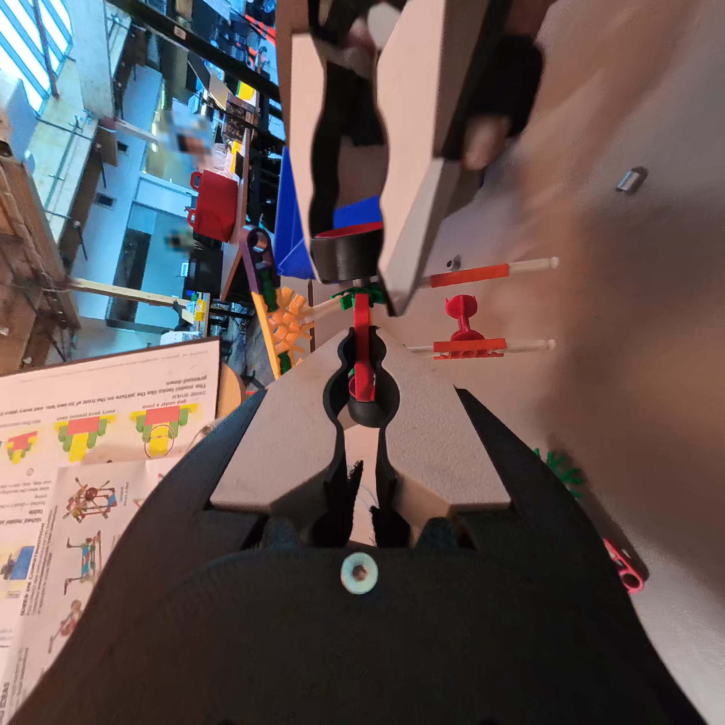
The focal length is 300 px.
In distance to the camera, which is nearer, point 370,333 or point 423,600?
point 423,600

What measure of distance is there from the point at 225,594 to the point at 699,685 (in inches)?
8.45

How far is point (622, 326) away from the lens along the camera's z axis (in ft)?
0.561

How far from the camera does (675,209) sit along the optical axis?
0.158m

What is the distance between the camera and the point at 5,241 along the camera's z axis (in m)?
4.544

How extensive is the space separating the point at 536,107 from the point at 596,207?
107 millimetres

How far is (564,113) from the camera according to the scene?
0.701ft

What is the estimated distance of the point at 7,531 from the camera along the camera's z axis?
0.882 ft

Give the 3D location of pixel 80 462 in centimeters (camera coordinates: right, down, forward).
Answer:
(-25.7, 9.1, 27.8)

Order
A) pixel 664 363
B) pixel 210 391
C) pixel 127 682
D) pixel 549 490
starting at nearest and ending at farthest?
pixel 127 682 → pixel 549 490 → pixel 664 363 → pixel 210 391

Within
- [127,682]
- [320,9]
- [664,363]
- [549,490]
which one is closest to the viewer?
[127,682]

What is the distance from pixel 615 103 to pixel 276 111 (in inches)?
157.45

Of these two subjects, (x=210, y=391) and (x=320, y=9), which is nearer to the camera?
(x=320, y=9)

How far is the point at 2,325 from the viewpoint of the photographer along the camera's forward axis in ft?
15.504

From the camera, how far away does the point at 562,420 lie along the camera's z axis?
0.190m

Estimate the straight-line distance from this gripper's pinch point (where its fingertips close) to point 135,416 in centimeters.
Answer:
25.5

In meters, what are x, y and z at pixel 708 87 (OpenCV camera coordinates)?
(0.174, -0.139, 0.154)

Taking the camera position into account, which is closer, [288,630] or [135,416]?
[288,630]

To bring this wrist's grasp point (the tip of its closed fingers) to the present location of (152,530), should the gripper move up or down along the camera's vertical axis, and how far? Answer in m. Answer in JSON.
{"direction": "down", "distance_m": 0.048}

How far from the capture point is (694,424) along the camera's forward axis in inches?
5.63

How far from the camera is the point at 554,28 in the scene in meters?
0.228

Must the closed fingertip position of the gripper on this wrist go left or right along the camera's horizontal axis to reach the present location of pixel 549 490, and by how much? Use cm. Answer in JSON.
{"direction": "right", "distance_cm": 4.0}

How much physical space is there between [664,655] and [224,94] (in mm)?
3693

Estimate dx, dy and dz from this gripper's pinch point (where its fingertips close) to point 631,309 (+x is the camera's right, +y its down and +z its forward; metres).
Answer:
(0.149, -0.014, 0.016)

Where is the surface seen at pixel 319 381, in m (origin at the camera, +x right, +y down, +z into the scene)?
(-0.014, 0.006, 0.098)

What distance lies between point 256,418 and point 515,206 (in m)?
0.253

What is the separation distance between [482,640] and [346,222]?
0.307 metres
